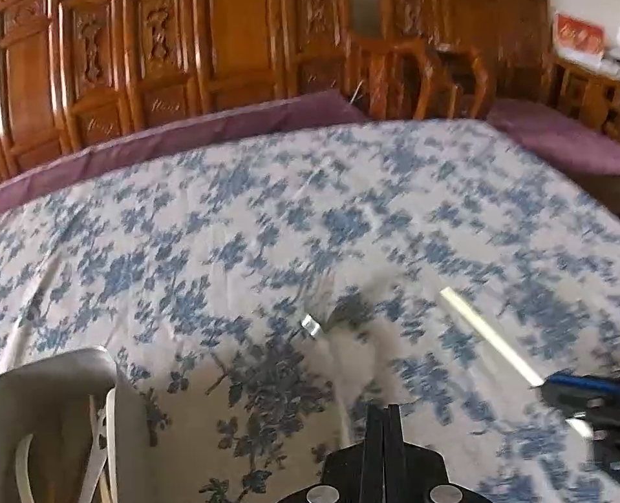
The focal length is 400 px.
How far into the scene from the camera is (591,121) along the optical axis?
1.091 m

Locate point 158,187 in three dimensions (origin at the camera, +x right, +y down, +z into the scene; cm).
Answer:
(-20.9, -9.2, 51.7)

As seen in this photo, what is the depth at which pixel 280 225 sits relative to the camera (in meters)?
0.412

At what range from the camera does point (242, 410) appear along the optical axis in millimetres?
243

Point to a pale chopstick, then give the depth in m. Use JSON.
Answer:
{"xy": [486, 330], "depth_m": 0.280}

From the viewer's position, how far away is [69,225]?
0.463 metres

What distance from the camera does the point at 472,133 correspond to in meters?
0.637

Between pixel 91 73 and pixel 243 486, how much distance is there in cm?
127.3

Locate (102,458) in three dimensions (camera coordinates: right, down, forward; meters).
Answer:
(-0.138, 0.120, 0.201)

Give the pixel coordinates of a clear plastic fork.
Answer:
(337, 372)

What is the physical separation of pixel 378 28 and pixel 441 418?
1306 mm

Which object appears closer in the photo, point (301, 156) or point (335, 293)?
point (335, 293)

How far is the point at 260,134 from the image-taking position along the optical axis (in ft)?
3.085

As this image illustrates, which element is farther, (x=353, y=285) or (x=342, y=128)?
(x=342, y=128)

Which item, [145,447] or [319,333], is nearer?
[145,447]

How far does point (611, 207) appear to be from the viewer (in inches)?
36.53

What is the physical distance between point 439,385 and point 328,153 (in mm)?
390

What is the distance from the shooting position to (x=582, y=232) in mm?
389

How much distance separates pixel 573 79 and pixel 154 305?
1.530 metres
